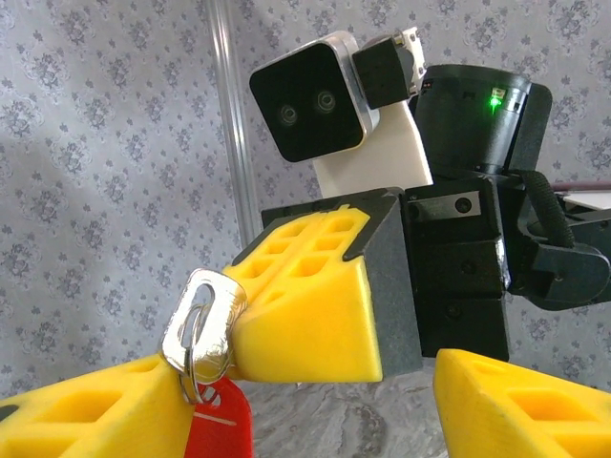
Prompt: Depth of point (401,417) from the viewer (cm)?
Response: roughly 64.9 centimetres

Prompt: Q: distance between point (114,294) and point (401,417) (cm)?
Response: roughly 55.6 centimetres

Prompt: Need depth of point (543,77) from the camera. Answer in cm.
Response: roughly 57.8 centimetres

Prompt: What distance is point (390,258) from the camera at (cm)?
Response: roughly 11.6 centimetres

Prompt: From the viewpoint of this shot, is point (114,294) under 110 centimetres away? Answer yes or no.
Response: yes

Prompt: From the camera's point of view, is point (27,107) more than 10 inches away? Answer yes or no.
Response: yes

